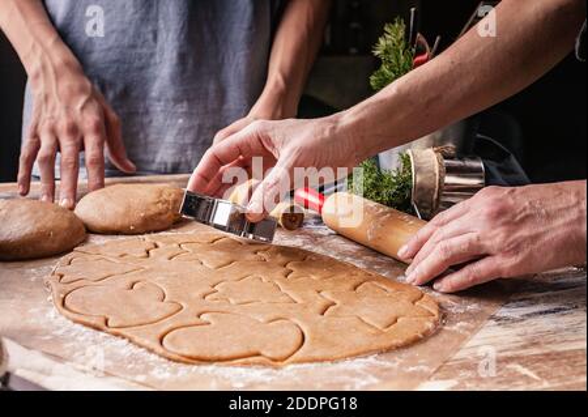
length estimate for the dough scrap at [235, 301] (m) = 0.39
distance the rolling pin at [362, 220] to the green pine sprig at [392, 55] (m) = 0.22
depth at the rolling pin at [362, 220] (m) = 1.23
